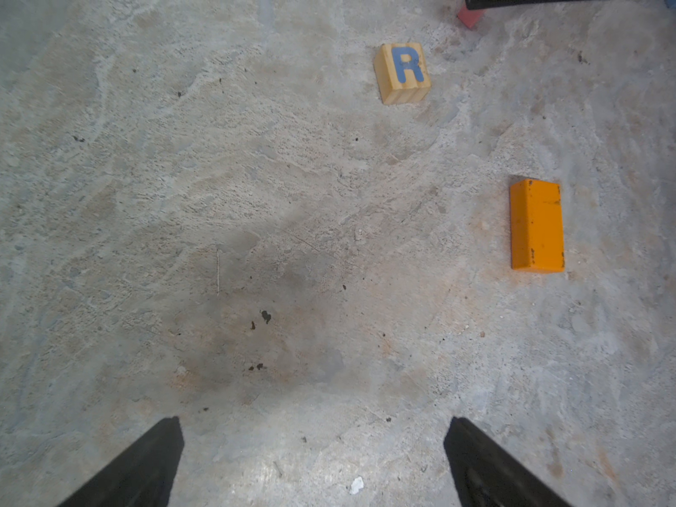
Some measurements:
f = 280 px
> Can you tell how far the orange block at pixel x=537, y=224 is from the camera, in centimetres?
20.3 centimeters
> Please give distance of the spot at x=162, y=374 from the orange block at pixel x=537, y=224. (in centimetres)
24.6 centimeters
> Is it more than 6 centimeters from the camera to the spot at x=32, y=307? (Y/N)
Y
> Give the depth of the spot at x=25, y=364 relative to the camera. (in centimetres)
12.3 centimeters
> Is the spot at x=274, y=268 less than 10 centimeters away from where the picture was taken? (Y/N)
N
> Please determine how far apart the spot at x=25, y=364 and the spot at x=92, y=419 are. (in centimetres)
4.0 centimeters
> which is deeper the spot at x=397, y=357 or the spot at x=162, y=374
The spot at x=397, y=357
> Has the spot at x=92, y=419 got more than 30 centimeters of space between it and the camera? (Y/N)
N
